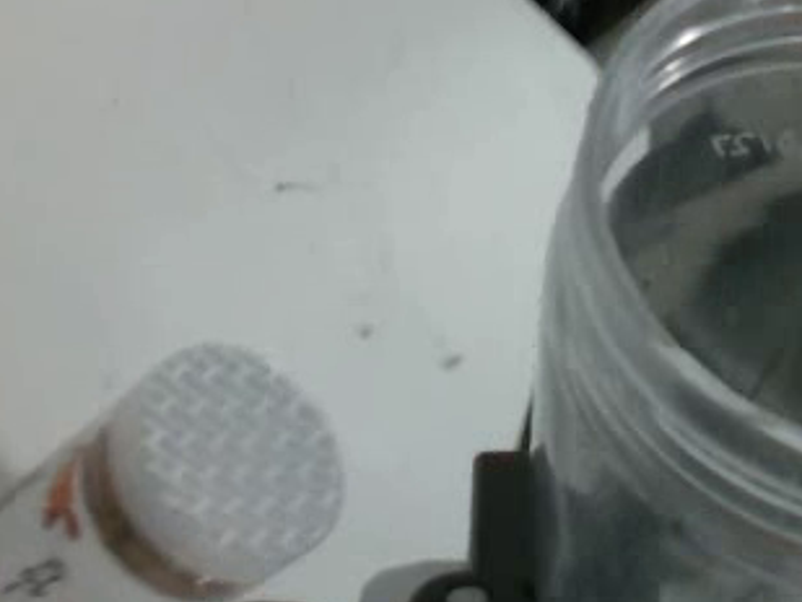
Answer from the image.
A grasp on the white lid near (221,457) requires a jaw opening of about six centimetres.
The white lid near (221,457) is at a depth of forty-one centimetres.
